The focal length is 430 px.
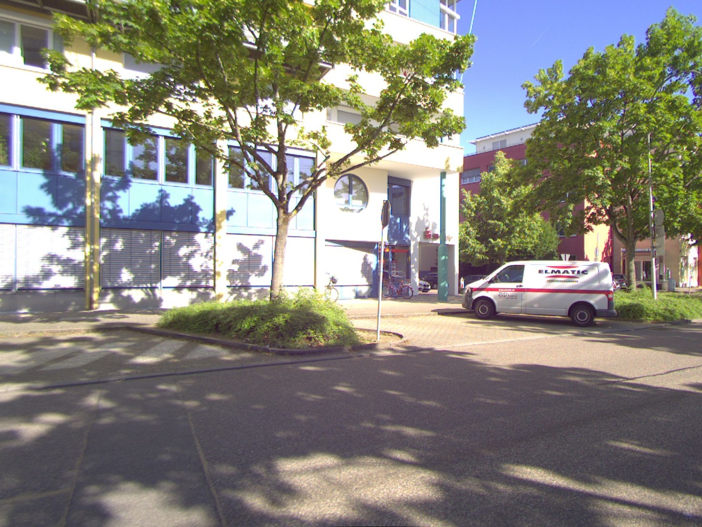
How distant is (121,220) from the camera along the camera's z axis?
15278 mm

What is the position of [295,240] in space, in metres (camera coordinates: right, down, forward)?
(-2.28, -0.89, 18.00)

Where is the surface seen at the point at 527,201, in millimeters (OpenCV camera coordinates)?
(7298, -2469, 17409)

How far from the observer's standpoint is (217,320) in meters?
9.87

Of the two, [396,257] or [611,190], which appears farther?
[396,257]

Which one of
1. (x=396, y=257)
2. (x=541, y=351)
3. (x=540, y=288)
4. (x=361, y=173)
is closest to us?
(x=541, y=351)

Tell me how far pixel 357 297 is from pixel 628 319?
11185 mm

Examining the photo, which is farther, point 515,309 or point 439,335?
point 515,309

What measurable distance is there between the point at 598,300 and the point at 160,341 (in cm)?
1194

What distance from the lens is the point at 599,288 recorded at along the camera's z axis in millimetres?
12612

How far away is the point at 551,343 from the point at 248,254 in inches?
463

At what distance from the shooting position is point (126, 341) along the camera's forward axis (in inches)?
364

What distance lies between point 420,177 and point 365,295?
8174 mm

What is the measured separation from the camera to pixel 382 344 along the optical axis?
357 inches

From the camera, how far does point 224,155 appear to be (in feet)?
32.9

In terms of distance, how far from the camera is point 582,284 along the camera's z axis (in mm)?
12819

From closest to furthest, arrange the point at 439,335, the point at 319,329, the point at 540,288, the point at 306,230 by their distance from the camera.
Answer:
the point at 319,329 < the point at 439,335 < the point at 540,288 < the point at 306,230

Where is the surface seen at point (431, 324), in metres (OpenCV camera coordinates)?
(2.27, 1.65, 12.00)

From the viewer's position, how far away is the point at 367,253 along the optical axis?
22.3 m

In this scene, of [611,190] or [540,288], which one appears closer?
[540,288]

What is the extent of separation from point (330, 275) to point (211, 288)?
4.97m

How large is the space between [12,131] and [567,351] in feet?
54.7

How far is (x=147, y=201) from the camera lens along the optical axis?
51.5ft
